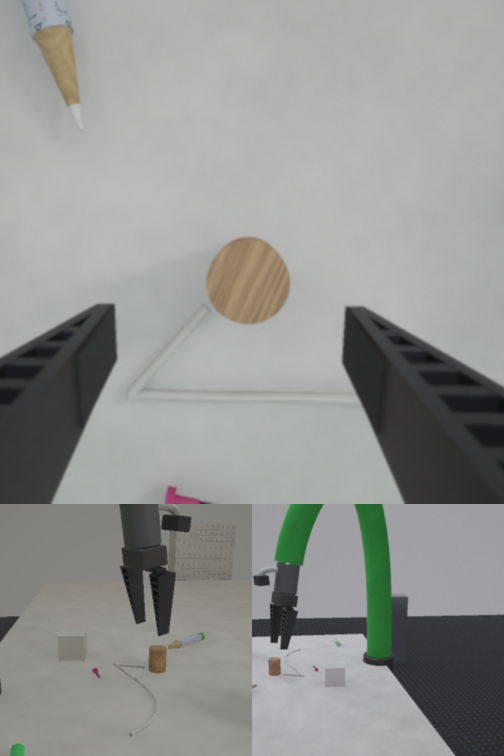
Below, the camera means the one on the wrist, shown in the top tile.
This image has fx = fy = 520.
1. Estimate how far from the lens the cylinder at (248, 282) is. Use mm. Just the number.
186
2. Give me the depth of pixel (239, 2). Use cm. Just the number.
21.8
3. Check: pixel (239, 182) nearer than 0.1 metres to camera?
No.
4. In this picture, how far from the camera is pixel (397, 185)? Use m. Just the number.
0.224
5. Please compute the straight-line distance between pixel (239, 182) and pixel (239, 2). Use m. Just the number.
0.074
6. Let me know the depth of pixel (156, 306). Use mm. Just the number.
227
